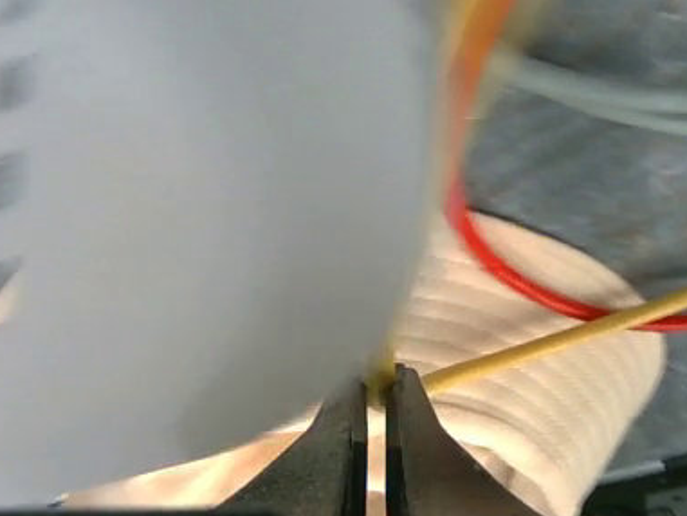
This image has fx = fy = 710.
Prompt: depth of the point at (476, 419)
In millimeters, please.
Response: Maybe 218 mm.

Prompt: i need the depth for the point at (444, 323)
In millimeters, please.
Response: Looks like 218 mm.

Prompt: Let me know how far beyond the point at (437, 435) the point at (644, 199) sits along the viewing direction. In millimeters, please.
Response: My estimate is 96 mm.

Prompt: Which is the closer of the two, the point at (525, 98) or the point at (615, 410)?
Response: I'd say the point at (525, 98).

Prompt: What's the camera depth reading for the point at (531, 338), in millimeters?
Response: The point at (531, 338) sits about 229 mm away.

